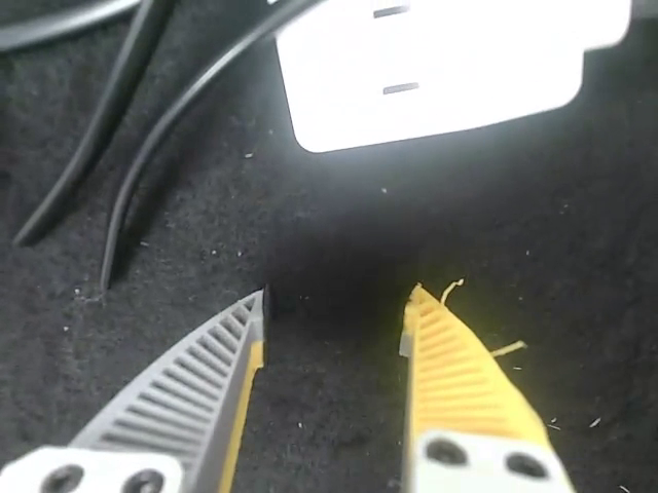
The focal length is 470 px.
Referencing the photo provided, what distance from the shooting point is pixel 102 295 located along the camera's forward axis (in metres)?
0.121

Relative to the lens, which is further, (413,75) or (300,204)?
(300,204)

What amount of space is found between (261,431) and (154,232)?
0.227 ft

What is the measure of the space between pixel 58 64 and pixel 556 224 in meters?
0.119

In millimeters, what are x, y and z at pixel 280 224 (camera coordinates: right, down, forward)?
(-9, -4, 114)

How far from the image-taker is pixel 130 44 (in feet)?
0.236

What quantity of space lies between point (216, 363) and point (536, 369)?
0.092 meters

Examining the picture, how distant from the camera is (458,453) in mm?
75

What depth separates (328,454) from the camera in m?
0.145

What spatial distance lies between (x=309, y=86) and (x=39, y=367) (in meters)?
0.109

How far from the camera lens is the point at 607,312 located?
0.417 feet

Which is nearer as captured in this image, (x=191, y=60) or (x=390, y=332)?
(x=191, y=60)

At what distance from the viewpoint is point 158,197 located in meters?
0.110

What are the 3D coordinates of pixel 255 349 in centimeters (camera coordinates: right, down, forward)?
(-1.4, 2.5, 10.9)

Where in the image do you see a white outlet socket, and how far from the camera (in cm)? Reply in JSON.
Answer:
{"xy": [442, 67], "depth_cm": 7.8}

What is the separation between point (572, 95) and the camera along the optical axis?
0.259 ft

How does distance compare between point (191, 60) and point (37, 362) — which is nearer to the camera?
point (191, 60)

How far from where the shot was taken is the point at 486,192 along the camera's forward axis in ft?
0.367
